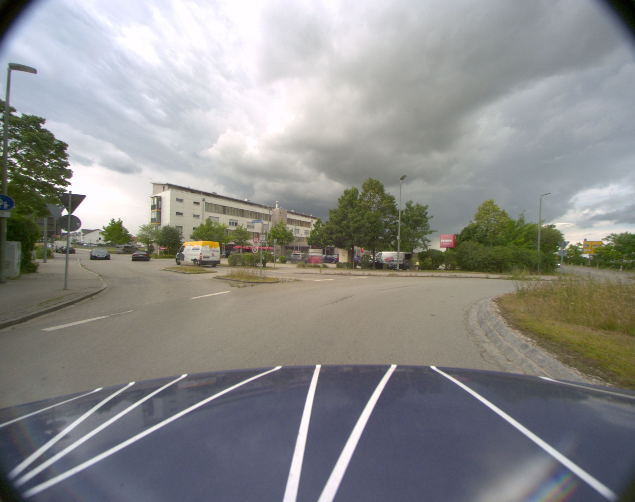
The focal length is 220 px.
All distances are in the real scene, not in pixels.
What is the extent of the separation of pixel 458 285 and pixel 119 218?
66.9 meters

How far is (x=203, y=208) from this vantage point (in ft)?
165

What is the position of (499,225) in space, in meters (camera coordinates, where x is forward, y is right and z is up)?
(28.23, 22.88, 3.58)

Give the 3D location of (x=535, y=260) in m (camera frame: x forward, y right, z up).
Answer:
(21.54, 20.91, -0.68)

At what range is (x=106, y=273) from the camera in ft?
48.2

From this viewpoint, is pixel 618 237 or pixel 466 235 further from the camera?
pixel 618 237

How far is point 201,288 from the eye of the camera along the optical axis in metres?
10.1

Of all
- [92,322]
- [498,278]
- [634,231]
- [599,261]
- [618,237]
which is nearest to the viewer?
[92,322]

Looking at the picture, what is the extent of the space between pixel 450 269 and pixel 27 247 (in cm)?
3299

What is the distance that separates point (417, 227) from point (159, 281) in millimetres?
23926

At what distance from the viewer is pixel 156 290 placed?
933 cm

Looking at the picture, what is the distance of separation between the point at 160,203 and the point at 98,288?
4668 cm

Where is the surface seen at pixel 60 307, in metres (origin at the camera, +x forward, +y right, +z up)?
(6.03, -6.99, -1.47)

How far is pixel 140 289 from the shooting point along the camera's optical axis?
9.63 m

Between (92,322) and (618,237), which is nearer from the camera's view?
(92,322)

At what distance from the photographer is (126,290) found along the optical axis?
9246 mm

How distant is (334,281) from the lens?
13748 mm

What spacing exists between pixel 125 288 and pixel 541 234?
41399 mm

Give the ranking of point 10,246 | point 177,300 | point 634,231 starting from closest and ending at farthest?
point 177,300 < point 10,246 < point 634,231

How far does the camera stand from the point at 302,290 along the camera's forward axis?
9695 millimetres

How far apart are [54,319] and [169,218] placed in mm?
47471

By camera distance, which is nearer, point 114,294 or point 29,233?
point 114,294

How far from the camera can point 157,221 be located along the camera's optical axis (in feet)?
155
